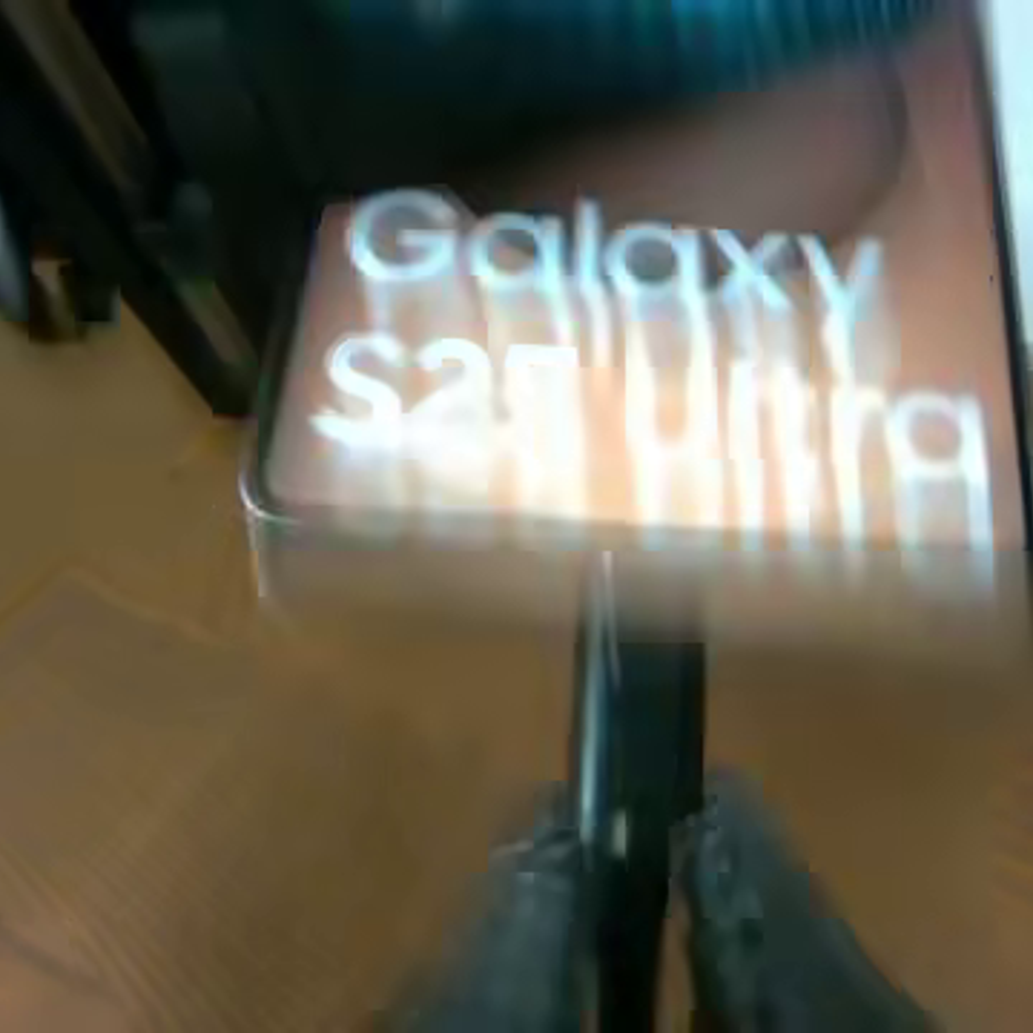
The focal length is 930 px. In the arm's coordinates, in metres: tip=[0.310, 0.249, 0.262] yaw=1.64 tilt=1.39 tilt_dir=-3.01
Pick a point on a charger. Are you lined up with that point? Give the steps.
Charger: at (644, 695)
Where the gripper would land if lowered vertically: (615, 854)
Gap right in the picture ≈ 0.009 m
Gap up in the picture ≈ 0.005 m
Picture right, in the arm's axes = (cos(yaw), sin(yaw)) = (cos(1.64), sin(1.64)) = (-0.069, 0.998)
Picture up, in the arm's axes = (-sin(yaw), cos(yaw)) = (-0.998, -0.069)
Move = gap right × picture right + gap up × picture up = 0.009 × (-0.069, 0.998) + 0.005 × (-0.998, -0.069) = (-0.006, 0.009) m
Goal = tip + move = (0.310, 0.249) + (-0.006, 0.009) = (0.304, 0.258) m
Length of the move = √((-0.006)² + 0.009²) = 0.011 m
Lined up (within 0.02 m)? 0.011 < 0.02, so yes
